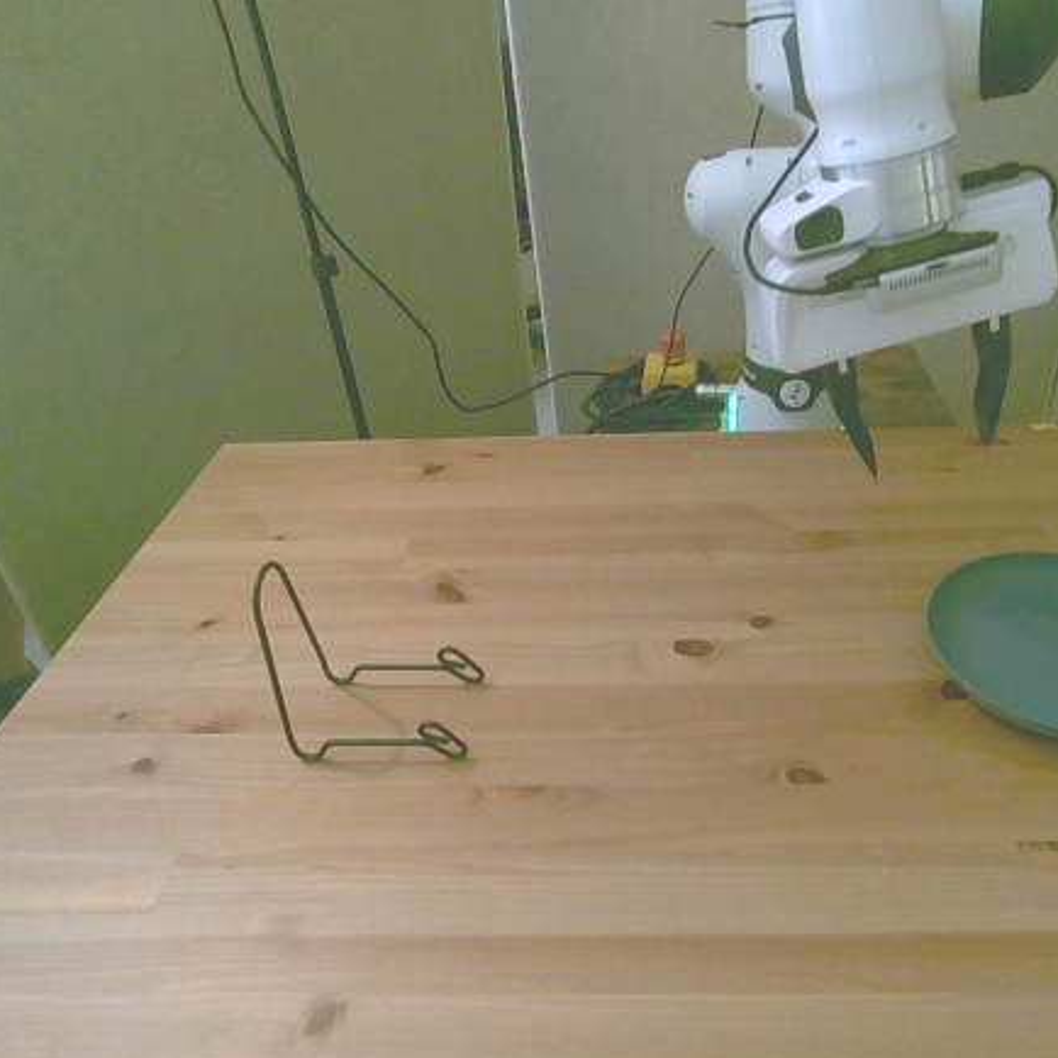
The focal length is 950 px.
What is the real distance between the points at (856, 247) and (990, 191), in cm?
10.0
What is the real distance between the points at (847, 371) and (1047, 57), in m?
0.237
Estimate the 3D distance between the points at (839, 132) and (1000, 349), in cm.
19.5
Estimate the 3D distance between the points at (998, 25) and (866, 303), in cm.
18.8
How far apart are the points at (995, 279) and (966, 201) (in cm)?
5.5
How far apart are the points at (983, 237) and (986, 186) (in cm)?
3.3
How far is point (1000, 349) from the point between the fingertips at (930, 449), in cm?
8.8
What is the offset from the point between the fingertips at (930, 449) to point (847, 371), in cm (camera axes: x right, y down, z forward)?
-7.1, -5.2, -4.4
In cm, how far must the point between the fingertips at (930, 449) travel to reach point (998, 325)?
10.3
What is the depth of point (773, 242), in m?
0.613
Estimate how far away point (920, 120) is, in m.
0.568
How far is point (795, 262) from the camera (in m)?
0.613
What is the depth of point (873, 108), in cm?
56.4
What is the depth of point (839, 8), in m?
0.544
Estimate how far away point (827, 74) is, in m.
0.566
